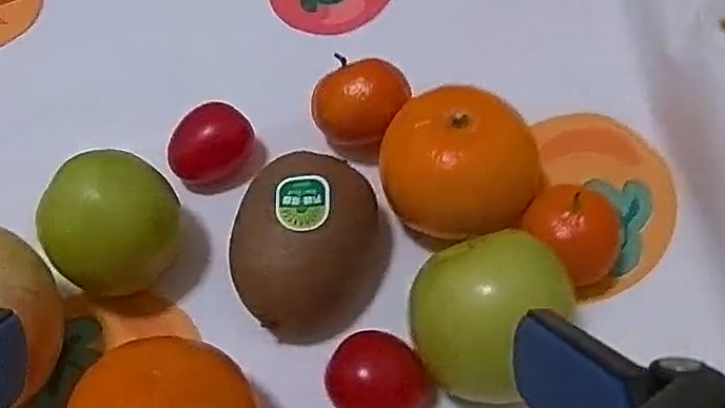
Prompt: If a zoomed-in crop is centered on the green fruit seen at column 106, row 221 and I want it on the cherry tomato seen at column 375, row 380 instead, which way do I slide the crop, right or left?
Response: Right.

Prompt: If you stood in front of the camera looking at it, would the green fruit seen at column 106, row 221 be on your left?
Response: No.

